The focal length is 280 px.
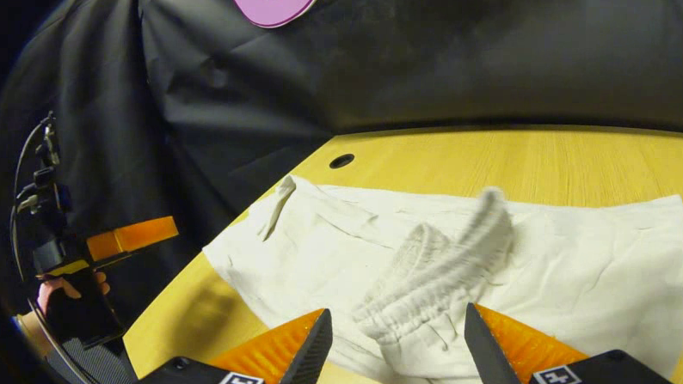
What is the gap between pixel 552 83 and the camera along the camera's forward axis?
34.4cm

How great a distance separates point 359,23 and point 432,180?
1.166 ft

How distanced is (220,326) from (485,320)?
1.210 ft

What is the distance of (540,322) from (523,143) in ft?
1.210

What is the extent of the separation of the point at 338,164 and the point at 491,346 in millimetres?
541

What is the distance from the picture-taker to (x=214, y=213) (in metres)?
0.882

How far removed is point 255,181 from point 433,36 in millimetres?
659

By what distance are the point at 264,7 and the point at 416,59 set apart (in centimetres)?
35.8

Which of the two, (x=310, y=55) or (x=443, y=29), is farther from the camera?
(x=310, y=55)

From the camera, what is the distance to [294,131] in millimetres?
710

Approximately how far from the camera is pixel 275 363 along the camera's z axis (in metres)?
0.089

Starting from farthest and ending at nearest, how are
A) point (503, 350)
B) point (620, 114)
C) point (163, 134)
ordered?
point (163, 134) → point (620, 114) → point (503, 350)

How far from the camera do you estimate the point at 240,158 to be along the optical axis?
791 millimetres

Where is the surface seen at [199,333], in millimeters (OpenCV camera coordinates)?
(-232, 239, 337)

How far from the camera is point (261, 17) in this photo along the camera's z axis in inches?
18.85

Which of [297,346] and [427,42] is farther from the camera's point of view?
[427,42]

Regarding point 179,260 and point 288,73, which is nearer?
point 288,73

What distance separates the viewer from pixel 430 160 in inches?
19.13

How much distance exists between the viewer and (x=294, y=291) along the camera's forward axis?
34.5cm

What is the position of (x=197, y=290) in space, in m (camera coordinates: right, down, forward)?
(-0.267, 0.193, 0.423)

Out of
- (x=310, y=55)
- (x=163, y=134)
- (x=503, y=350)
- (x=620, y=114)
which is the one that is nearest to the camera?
(x=503, y=350)

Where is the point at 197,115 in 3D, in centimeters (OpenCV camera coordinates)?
(-43.7, -25.3, 72.1)

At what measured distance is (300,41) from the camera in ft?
1.657
